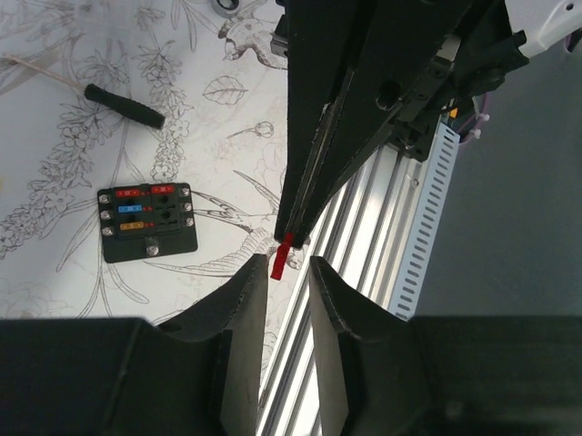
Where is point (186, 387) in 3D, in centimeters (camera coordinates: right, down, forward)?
(-1.6, 2.5, 5.4)

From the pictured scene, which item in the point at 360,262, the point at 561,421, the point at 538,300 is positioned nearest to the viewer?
the point at 561,421

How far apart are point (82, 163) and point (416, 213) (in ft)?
1.250

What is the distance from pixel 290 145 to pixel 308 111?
15 mm

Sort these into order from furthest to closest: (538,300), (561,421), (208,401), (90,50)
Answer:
(538,300), (90,50), (208,401), (561,421)

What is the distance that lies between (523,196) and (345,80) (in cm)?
52.5

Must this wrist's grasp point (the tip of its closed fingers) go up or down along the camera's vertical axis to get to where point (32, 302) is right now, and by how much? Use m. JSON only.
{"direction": "down", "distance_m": 0.054}

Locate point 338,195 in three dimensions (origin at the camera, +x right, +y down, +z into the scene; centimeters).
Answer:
(5.6, -2.8, 42.6)

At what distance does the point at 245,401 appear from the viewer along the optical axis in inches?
3.64

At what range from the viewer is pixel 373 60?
108 mm

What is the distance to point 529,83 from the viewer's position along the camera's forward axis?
0.555 metres

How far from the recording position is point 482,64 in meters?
0.364

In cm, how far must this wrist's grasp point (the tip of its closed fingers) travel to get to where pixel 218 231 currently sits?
23.2

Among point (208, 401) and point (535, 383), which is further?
point (208, 401)

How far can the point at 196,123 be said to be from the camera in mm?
376

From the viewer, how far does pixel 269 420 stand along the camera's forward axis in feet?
1.207

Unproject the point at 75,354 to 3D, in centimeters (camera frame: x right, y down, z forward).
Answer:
(-2.0, 1.3, 3.3)

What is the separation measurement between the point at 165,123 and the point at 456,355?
37.9 centimetres

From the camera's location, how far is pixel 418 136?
45.6 cm

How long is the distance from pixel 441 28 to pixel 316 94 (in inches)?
1.63

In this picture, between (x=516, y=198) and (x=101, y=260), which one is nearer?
(x=101, y=260)

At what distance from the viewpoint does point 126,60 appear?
35.8cm

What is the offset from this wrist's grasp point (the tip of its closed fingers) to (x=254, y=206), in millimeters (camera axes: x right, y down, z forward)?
(-34, -32, 238)

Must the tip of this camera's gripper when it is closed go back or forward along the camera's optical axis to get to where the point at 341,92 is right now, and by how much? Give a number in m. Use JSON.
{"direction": "back", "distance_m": 0.030}

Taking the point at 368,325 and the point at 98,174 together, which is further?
the point at 98,174

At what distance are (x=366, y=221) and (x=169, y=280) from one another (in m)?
0.234

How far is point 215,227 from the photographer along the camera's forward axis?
0.371 meters
